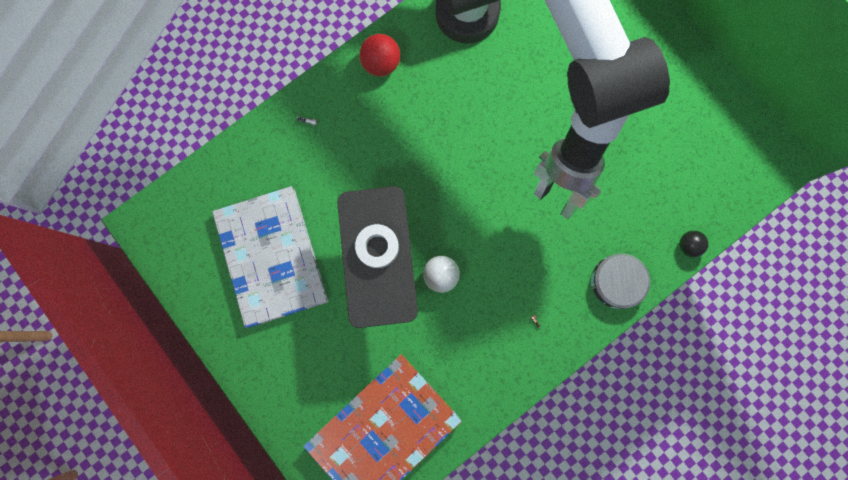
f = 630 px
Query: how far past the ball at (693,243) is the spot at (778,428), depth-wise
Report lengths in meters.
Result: Approx. 0.720 m
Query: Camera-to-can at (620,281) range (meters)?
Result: Approx. 0.978 m
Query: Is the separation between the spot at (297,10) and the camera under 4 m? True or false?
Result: True
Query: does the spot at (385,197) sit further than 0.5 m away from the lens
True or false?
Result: True
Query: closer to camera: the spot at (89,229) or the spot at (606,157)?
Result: The spot at (606,157)
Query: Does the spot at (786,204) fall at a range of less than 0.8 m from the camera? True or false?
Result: False
